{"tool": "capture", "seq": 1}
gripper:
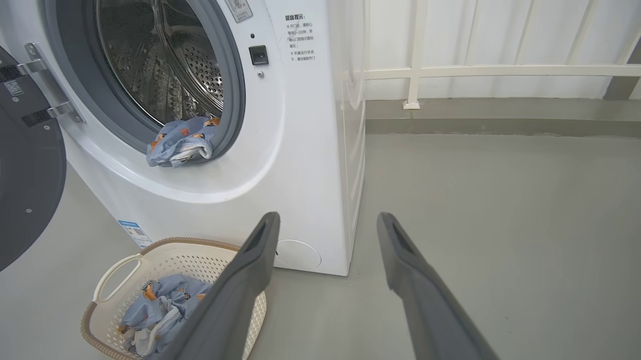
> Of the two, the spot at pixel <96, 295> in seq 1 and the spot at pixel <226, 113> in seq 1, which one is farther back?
spot at pixel <96, 295> in seq 1
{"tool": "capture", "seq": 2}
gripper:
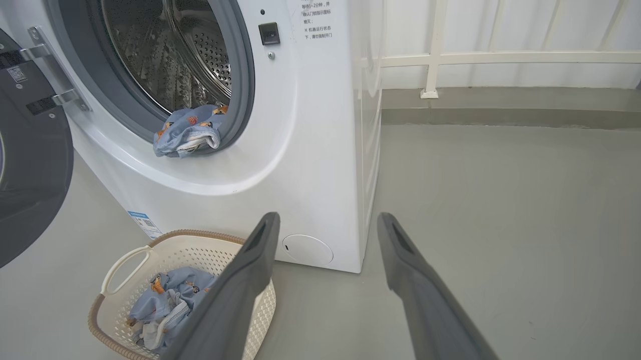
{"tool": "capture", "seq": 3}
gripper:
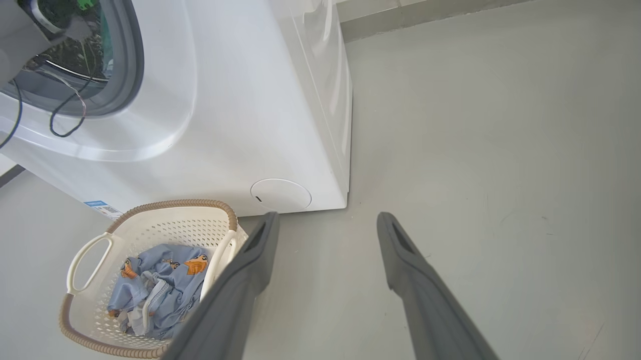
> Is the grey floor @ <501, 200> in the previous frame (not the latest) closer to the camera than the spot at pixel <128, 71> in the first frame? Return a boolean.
False
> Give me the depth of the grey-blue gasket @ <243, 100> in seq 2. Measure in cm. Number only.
33.0
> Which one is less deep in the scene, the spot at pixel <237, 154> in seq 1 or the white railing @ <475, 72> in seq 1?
spot at pixel <237, 154> in seq 1
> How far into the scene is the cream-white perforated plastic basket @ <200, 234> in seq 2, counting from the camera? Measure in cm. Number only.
49.7
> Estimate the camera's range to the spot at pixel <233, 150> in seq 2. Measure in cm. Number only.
39.6
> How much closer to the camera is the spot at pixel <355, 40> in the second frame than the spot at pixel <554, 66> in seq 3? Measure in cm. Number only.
26.4
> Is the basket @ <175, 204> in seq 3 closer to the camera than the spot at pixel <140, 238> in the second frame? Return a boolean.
True
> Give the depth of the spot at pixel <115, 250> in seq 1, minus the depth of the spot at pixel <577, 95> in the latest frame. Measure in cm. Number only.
24.4
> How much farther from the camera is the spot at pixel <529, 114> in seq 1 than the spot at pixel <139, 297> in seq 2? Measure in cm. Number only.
45.0
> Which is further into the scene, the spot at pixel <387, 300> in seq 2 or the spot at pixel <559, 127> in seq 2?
spot at pixel <559, 127> in seq 2
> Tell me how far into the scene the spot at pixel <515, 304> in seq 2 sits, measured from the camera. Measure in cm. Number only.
42.2
